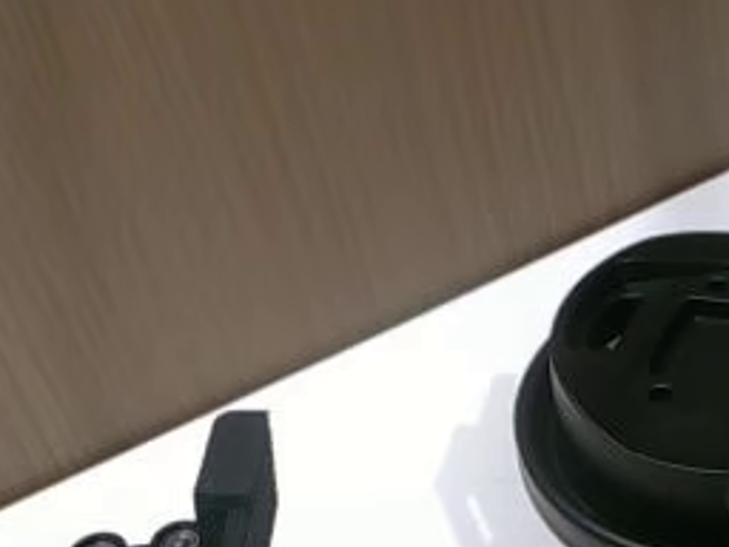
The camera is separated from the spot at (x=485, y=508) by 12.9 in.
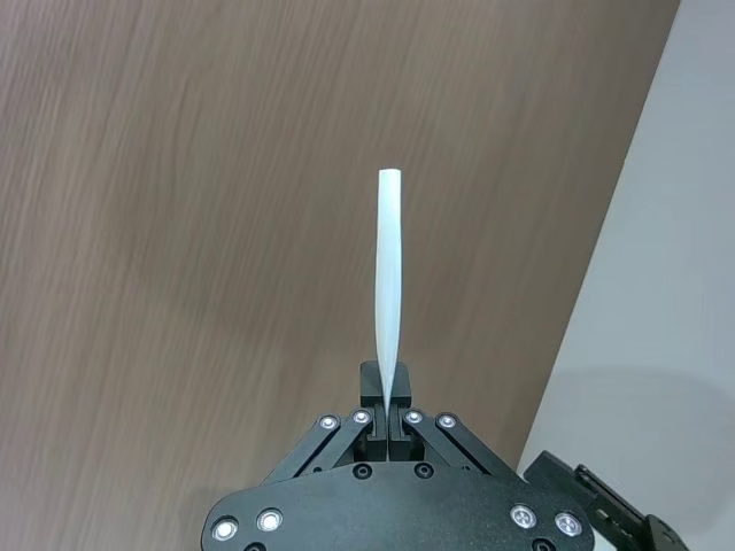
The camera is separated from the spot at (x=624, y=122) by 25.0 in.
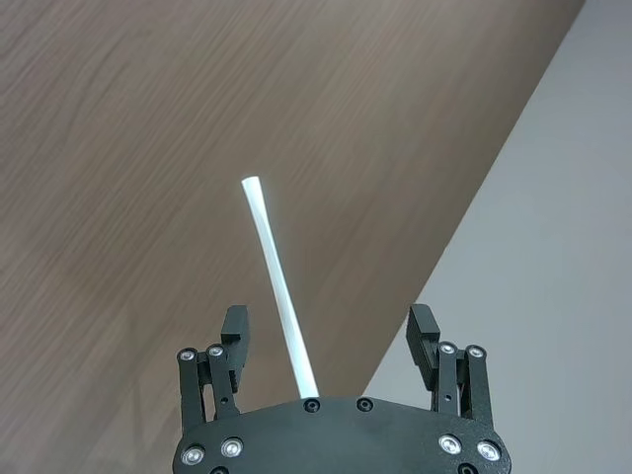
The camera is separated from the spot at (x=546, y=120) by 26.9 in.
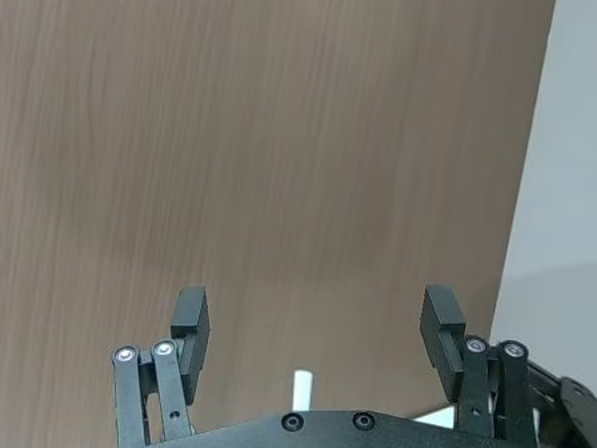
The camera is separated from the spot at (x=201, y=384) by 18.1 in.
